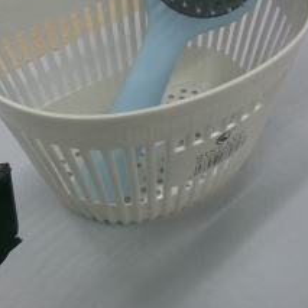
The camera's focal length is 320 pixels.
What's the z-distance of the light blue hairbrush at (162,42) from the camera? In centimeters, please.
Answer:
15.9 centimeters from the camera.
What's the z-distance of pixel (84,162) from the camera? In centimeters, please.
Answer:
12.8 centimeters from the camera.
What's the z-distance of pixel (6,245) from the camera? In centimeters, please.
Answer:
8.2 centimeters from the camera.
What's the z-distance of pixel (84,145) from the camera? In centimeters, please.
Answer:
11.4 centimeters from the camera.
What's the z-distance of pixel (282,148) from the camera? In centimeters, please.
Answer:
22.6 centimeters from the camera.
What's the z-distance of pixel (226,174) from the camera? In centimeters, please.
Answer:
17.7 centimeters from the camera.
